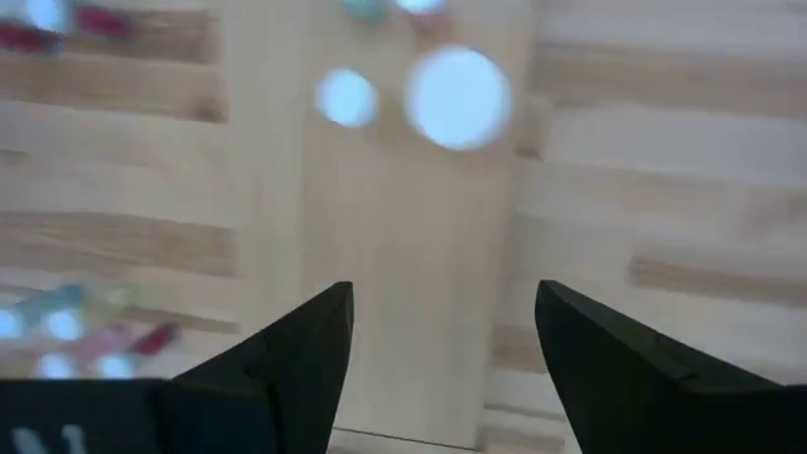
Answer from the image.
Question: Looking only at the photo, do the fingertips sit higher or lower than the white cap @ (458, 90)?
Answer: In the photo, the fingertips appear lower than the white cap @ (458, 90).

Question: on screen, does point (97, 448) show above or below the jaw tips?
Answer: Point (97, 448) appears below the jaw tips in the frame.

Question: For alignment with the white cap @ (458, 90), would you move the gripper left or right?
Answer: For the white cap @ (458, 90), it's right.

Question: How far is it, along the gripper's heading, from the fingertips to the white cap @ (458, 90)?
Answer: 111 mm forward.

